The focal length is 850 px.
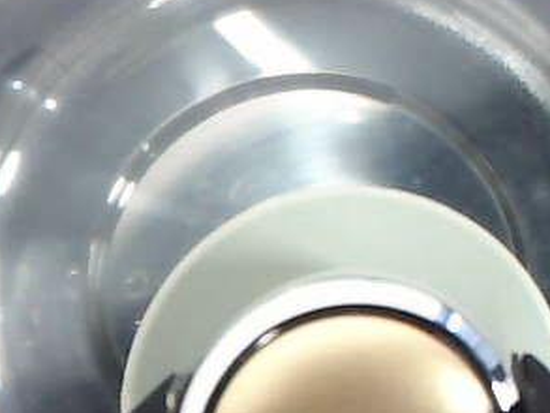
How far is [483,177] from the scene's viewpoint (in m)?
0.277

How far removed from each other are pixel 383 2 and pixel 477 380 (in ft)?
0.524

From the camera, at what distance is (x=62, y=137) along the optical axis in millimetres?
250

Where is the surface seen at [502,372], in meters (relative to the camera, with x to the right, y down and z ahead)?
(0.031, 0.022, 0.113)

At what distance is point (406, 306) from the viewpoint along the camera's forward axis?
0.113 m

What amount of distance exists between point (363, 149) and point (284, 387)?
17.5 cm

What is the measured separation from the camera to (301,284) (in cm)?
11.6

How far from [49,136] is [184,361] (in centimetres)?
12.7

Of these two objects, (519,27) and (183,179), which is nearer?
(519,27)

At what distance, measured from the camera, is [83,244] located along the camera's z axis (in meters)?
0.275

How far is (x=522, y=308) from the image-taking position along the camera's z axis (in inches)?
5.86

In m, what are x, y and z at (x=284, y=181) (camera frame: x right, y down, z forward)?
(0.003, -0.008, 0.278)

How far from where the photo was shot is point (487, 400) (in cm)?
11.0

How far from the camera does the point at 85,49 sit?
0.748ft

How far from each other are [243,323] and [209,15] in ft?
0.464

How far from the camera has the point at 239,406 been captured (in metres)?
0.112

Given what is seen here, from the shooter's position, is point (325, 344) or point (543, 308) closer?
point (325, 344)

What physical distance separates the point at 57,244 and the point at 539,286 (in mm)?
153

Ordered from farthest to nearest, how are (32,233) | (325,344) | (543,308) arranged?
(32,233), (543,308), (325,344)

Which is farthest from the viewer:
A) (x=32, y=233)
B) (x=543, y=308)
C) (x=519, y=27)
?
(x=32, y=233)

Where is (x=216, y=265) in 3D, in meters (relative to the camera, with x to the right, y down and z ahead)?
(-0.009, 0.010, 0.142)

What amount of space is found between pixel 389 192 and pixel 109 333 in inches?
6.21

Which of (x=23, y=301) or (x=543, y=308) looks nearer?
(x=543, y=308)
